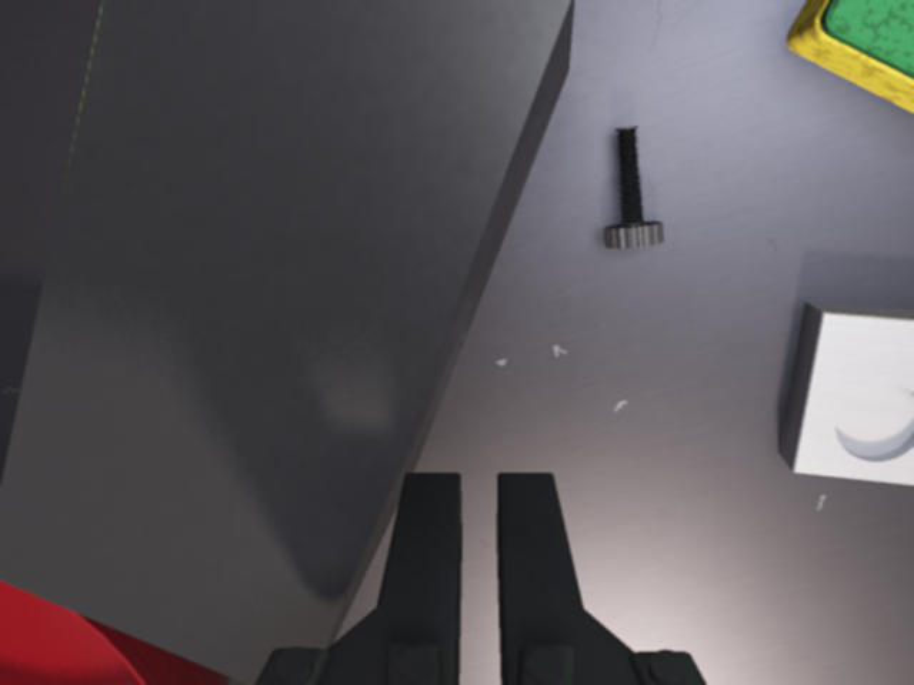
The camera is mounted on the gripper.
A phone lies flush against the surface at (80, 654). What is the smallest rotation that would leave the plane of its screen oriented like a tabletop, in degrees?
0

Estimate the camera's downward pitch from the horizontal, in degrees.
74

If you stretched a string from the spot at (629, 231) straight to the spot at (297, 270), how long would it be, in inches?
4.0

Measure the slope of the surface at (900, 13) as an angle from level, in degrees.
0

